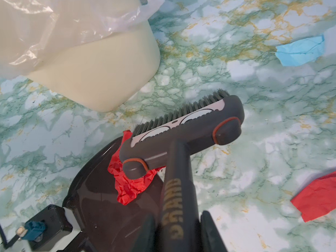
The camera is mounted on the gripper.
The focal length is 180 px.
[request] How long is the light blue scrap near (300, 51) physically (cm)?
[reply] 7.2 cm
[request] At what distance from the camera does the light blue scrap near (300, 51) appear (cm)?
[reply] 29.4 cm
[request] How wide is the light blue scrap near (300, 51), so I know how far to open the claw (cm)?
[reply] 3.7 cm
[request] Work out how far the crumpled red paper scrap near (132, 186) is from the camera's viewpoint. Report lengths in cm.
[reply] 29.0 cm
